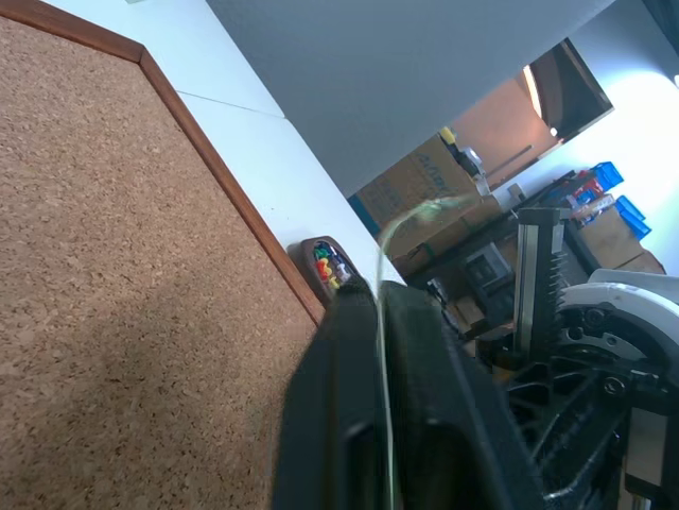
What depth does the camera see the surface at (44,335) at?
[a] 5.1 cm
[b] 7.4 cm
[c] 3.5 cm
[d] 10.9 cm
d
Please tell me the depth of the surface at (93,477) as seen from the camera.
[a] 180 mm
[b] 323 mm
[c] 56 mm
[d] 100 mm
d
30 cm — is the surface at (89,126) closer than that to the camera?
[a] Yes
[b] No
a
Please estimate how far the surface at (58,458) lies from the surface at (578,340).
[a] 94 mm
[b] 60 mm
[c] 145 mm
c
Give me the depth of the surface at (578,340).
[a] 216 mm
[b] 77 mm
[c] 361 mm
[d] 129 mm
d
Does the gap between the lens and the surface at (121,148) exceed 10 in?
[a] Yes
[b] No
b
